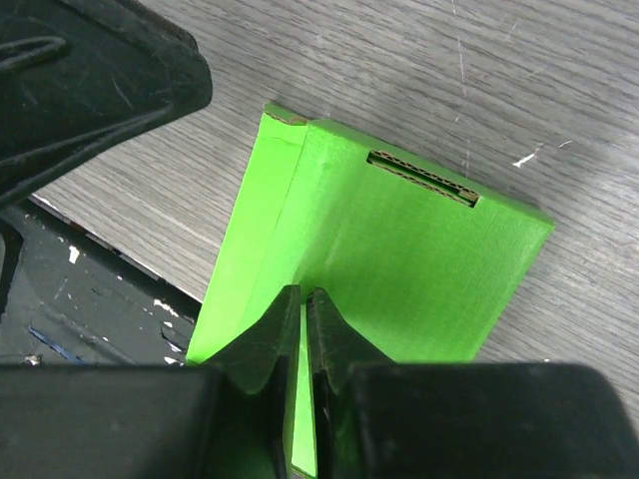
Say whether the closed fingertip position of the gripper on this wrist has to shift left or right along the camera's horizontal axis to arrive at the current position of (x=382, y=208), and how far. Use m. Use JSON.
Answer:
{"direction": "right", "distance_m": 0.026}

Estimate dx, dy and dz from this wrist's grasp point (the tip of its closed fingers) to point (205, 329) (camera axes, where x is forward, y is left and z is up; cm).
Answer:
(3.7, 4.4, -1.9)

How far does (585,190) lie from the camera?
140 mm

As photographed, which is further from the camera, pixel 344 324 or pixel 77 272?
pixel 77 272

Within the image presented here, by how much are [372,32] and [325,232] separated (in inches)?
2.80

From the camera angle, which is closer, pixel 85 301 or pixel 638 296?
pixel 638 296

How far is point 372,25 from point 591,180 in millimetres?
88

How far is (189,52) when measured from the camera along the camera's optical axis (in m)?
0.100

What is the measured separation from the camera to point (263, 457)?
0.064 metres

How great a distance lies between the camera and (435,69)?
14.5cm

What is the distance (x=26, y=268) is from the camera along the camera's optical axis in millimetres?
226

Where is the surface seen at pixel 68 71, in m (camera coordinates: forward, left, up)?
(0.085, 0.050, 0.034)

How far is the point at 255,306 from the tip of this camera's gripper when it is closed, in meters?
0.022

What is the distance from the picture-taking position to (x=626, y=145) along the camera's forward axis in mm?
133

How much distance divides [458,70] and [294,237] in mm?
77

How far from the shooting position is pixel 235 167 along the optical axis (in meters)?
0.176

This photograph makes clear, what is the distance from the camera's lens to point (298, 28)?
6.15 inches

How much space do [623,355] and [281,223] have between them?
12.4 centimetres

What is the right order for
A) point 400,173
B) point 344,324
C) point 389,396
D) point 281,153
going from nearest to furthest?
point 389,396 → point 344,324 → point 400,173 → point 281,153

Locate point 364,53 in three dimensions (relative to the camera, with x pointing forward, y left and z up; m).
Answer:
(0.151, -0.016, 0.065)

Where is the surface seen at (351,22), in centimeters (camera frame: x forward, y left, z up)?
(15.0, -1.1, 7.5)

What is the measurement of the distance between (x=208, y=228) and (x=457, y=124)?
0.109 m

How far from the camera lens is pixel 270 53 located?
0.530 ft

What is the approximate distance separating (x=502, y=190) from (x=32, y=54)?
135 millimetres

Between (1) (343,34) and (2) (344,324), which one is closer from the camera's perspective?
(2) (344,324)

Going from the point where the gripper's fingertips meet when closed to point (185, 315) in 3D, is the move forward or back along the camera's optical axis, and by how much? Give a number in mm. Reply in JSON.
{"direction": "forward", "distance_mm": 53}

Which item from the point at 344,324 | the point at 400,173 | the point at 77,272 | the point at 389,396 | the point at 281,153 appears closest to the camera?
the point at 389,396
